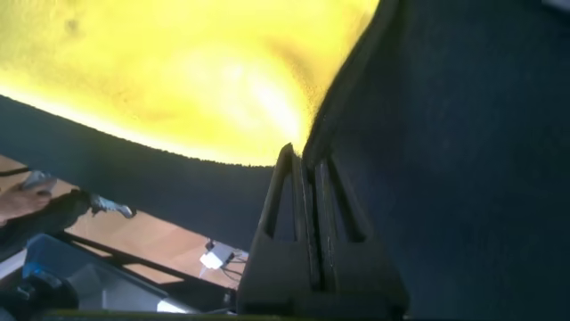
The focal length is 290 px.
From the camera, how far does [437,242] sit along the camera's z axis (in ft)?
0.724

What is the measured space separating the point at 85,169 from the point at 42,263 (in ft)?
0.535

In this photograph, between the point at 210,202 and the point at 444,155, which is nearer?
the point at 444,155

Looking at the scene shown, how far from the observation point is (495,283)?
219 millimetres

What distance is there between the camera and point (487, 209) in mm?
199

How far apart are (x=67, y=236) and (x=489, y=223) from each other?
0.484m

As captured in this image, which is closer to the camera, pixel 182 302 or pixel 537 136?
pixel 537 136

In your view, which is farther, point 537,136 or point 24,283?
point 24,283

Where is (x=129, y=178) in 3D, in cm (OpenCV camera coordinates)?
(-16.4, 1.6, 30.8)

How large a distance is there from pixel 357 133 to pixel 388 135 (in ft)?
0.070

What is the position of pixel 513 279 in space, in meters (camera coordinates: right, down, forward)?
(0.171, 0.086, 0.213)

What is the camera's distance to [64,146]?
32.3 cm

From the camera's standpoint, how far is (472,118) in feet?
0.588

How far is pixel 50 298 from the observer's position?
13.95 inches

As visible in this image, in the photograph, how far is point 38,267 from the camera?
14.71 inches

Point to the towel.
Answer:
[179,79]

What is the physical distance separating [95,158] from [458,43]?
34.4 centimetres

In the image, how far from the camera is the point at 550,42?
6.04 inches
